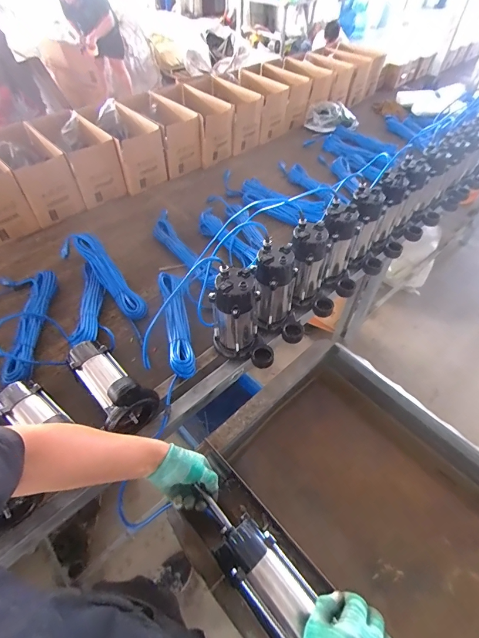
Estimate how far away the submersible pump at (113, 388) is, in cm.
73.2
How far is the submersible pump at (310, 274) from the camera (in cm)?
89.2
